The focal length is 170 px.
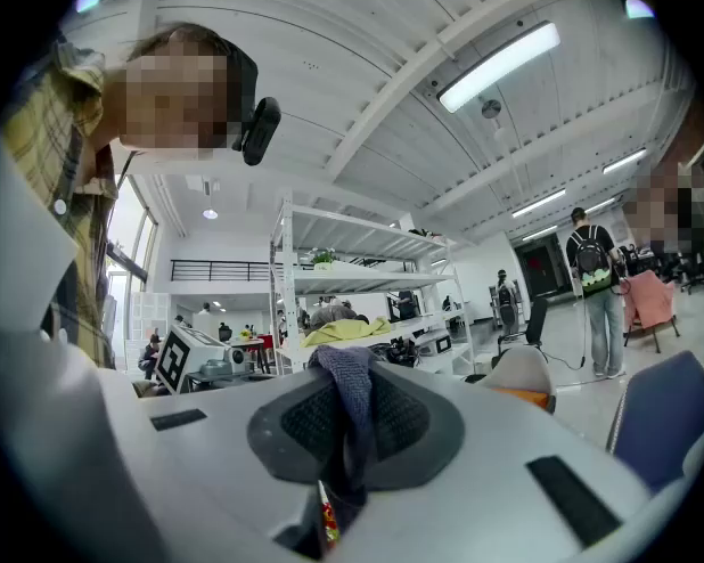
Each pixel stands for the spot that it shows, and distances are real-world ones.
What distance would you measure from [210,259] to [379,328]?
7.321 meters

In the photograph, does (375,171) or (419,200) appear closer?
(375,171)

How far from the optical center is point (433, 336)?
5.462 feet

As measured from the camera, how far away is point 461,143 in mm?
1529

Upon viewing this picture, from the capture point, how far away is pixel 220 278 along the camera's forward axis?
19.102ft

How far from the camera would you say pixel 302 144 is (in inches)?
59.08

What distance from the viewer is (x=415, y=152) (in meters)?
1.733

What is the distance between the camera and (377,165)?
194.1 centimetres

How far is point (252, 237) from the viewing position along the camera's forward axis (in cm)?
663.2

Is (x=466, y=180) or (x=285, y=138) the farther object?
(x=466, y=180)

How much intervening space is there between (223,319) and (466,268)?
10531mm

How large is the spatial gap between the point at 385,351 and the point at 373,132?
89.05 inches

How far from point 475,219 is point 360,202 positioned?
10.426ft

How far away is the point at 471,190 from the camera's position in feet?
7.177

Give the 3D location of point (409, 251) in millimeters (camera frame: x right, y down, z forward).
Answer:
(729, -384, 2092)

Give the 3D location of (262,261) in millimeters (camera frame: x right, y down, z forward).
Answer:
(-3714, -815, 6703)

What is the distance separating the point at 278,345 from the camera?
1250mm

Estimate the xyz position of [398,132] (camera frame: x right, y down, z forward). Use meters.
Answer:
(0.482, -1.609, 1.466)

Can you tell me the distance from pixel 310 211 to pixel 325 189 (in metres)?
1.082

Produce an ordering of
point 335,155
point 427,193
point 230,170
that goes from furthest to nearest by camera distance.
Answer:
point 427,193 > point 335,155 > point 230,170

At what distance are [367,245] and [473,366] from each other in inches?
74.97

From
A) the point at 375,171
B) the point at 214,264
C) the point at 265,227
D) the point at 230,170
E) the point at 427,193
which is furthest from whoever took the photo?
the point at 265,227
